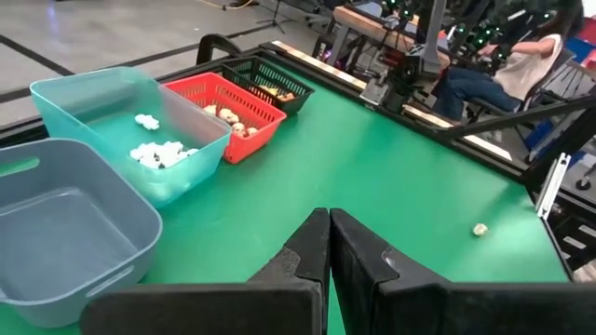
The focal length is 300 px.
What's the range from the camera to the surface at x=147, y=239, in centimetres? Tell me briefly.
In this image, the depth of the surface at x=147, y=239 is roughly 26.4 cm.
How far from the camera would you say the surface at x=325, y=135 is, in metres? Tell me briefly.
The z-distance from the camera to the surface at x=325, y=135 is 0.578 m.
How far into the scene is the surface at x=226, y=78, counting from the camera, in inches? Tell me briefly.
The camera is separated from the surface at x=226, y=78 by 21.7 in.
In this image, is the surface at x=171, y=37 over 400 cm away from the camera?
no
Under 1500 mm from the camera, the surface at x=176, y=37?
no
